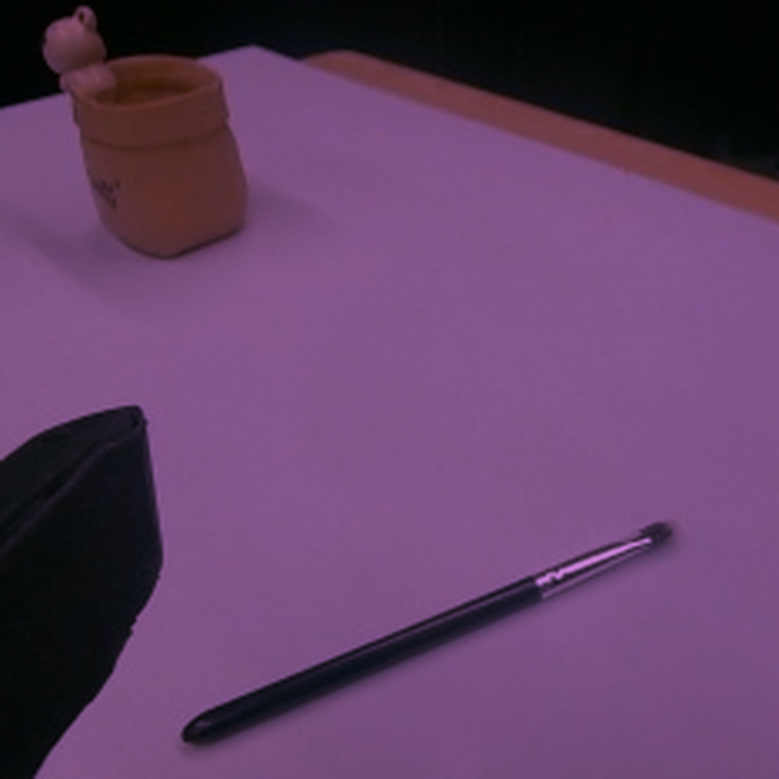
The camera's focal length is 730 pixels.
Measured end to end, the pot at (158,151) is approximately 10.4 centimetres.
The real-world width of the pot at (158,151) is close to 7.2 centimetres.
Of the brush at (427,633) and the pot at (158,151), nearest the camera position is the brush.
